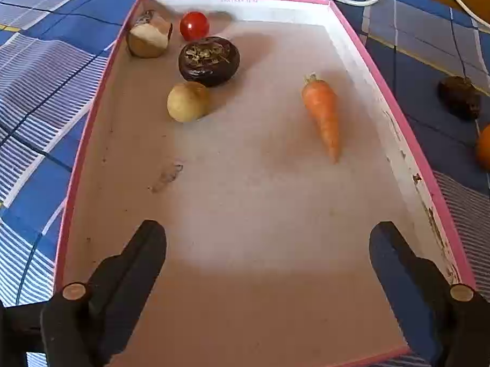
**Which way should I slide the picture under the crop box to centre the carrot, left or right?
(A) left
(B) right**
A

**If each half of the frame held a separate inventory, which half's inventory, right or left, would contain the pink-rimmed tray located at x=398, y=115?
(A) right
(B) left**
A

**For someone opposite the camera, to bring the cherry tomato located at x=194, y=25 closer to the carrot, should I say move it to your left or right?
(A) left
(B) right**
A

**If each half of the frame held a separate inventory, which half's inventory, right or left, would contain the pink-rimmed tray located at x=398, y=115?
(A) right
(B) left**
A

